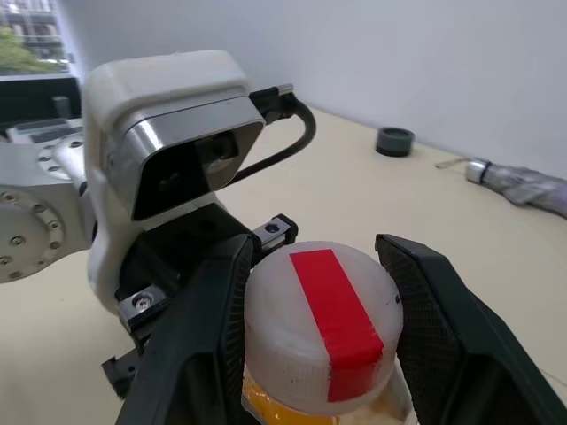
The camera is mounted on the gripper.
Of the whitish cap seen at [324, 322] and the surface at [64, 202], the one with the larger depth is the surface at [64, 202].
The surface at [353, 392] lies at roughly 3.0 in from the camera.
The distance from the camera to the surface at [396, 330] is 3.0 in.
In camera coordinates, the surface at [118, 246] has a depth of 5.8 in.
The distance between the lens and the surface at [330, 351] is 2.8 in.
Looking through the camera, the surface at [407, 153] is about 24.9 in away.
